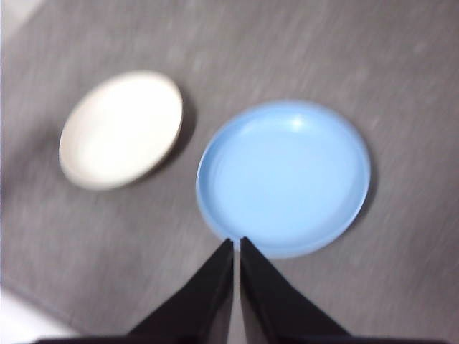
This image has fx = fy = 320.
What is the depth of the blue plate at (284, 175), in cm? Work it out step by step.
Real size ~ 19.9 cm
Opposite edges: (208, 145), (360, 209)
Size in the image = sqrt((360 - 208)**2 + (209 - 145)**2) = 165 px
Distance = focal length * real size / size in the image = 320 * 19.9 / 165 = 38.6 cm
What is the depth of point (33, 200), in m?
0.492
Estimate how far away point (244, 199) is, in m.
0.397
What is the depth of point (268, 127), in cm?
43.3
